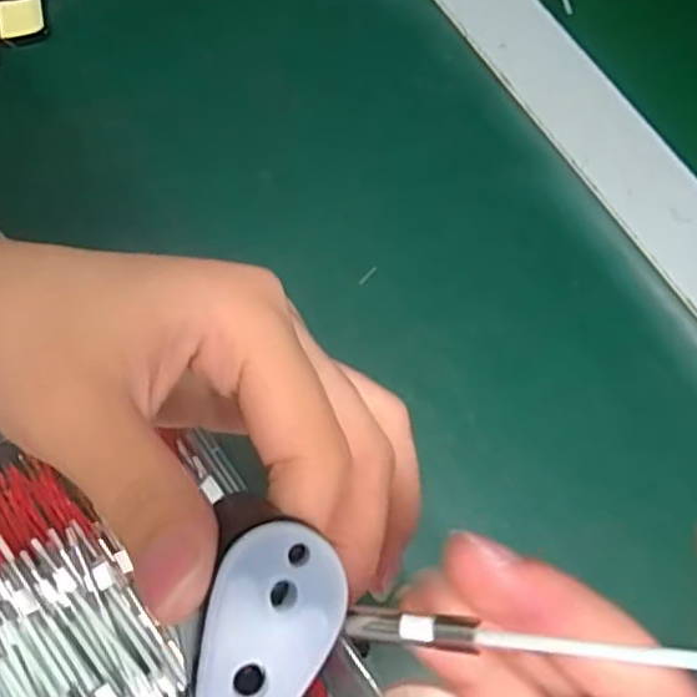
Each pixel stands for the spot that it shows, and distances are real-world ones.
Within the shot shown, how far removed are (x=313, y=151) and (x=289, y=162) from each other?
0.013 metres

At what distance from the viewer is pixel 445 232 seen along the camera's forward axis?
1.158 feet

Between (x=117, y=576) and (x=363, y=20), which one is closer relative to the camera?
(x=117, y=576)

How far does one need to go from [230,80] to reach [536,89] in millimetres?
160

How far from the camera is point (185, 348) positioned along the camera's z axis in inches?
5.83

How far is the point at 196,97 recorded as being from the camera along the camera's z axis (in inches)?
14.46

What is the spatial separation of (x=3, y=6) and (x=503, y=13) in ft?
0.897

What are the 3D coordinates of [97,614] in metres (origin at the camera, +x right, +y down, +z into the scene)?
(-0.088, 0.092, 0.258)

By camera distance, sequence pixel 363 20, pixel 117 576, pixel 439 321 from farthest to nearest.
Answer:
pixel 363 20
pixel 439 321
pixel 117 576

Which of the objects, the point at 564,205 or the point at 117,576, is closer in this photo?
the point at 117,576

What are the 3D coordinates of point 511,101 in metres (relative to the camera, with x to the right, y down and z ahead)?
(0.084, -0.129, 0.378)

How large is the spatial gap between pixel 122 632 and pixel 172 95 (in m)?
0.256

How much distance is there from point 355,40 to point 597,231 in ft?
0.519

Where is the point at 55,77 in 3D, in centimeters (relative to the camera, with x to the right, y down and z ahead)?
(-15.5, -14.4, 36.2)

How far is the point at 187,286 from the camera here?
0.497 ft

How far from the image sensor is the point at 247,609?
0.403 ft

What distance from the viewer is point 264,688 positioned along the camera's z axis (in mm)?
123

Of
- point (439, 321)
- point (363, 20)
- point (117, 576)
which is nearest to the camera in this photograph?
point (117, 576)

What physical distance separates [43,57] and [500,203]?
0.825ft

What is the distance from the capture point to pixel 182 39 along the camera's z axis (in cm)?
37.2

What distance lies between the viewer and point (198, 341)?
0.147 metres

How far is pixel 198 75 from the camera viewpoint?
1.206ft
